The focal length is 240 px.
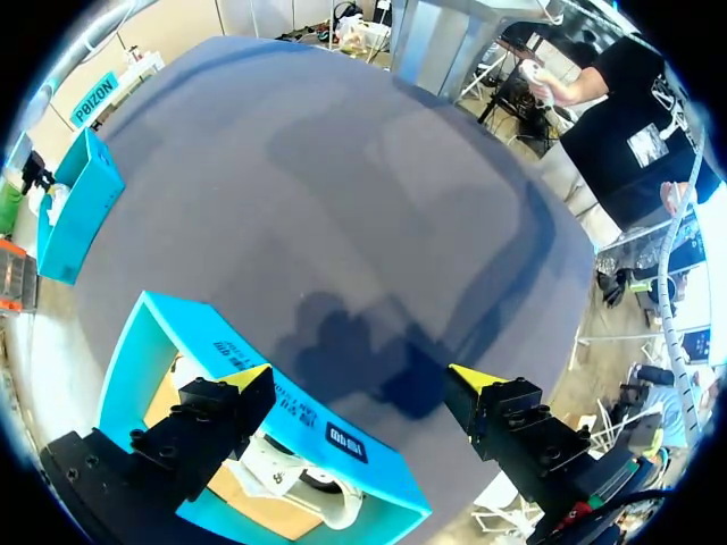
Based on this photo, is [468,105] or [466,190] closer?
[466,190]

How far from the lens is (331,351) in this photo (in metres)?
0.311

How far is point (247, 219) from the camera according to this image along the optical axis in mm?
334

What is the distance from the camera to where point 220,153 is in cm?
35.3

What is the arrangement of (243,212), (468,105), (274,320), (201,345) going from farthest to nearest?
(468,105), (243,212), (274,320), (201,345)

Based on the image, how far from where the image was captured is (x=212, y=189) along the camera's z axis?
339 millimetres

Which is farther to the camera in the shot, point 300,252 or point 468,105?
point 468,105

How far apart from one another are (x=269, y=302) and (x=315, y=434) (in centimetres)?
18.6

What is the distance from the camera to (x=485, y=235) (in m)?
0.371

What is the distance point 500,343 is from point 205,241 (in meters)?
0.505

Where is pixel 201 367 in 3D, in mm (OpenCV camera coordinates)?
(-135, 76, 160)

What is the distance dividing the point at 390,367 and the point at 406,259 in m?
0.156

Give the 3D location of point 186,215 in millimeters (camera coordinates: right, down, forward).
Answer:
(-302, -109, 325)

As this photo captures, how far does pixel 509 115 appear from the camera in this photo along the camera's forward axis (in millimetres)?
1573

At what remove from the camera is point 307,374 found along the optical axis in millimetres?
301

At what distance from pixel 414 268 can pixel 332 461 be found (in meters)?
0.272

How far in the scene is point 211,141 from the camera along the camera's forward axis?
0.357m
